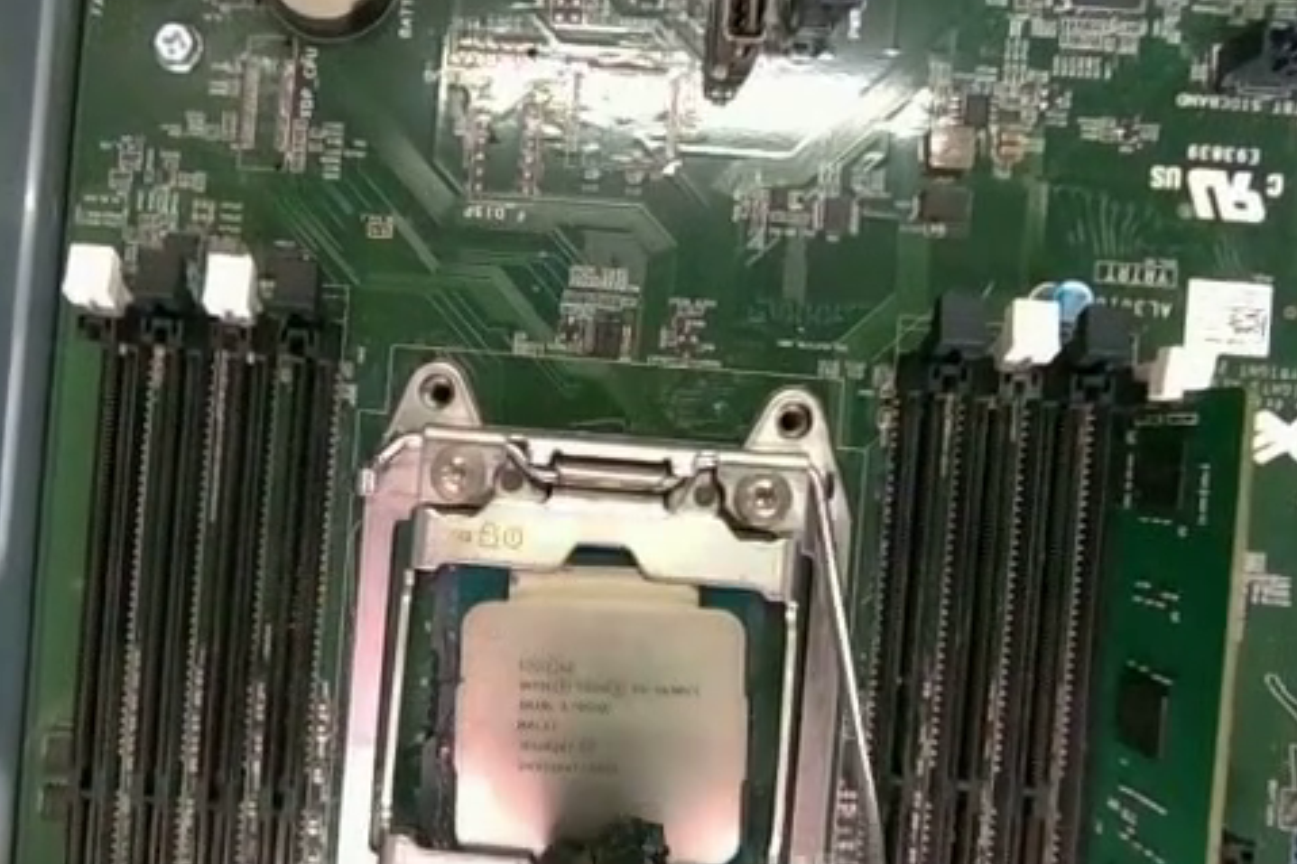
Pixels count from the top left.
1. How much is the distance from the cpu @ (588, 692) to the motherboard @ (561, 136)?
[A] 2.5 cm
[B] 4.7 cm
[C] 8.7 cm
C
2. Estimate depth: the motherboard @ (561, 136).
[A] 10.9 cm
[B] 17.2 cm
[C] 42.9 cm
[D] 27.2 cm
B
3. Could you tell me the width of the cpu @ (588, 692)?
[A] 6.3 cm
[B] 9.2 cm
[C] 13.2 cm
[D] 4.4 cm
D
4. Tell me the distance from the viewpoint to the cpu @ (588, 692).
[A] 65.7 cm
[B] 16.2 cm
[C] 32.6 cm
B
